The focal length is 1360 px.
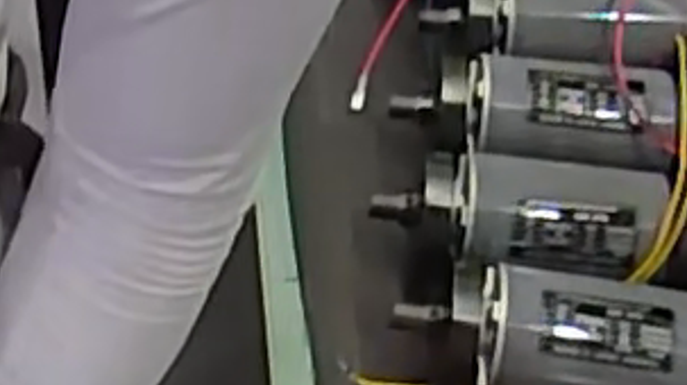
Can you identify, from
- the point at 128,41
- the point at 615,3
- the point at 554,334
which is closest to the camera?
the point at 128,41

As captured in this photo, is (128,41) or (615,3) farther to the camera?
(615,3)

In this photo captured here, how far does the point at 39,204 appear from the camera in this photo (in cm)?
47.7

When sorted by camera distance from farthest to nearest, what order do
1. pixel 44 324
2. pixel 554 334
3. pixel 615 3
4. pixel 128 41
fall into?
pixel 615 3, pixel 554 334, pixel 44 324, pixel 128 41

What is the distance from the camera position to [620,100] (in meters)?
0.846

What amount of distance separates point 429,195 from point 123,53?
45.6 cm

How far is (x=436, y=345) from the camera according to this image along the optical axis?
80.6 cm

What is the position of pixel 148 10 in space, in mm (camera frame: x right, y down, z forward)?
(-54, -51, 373)

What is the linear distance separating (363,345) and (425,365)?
1.52 inches

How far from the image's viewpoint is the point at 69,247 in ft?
1.543

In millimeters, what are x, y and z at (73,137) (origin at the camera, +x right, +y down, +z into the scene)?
(-87, -18, 432)

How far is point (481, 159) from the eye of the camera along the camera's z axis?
83.5 centimetres

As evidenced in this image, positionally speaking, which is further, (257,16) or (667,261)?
(667,261)

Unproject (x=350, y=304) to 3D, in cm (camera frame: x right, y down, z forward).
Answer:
(0.4, 6.8, 83.5)

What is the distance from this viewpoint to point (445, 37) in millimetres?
895

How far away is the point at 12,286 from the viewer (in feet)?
1.606

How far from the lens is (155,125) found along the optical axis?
1.314 ft

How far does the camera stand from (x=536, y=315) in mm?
771

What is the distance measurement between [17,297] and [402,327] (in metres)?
0.351

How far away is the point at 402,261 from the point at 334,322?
59mm

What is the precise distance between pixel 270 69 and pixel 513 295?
0.382 metres

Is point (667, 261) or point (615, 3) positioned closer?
point (667, 261)

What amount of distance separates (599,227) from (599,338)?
0.073 metres
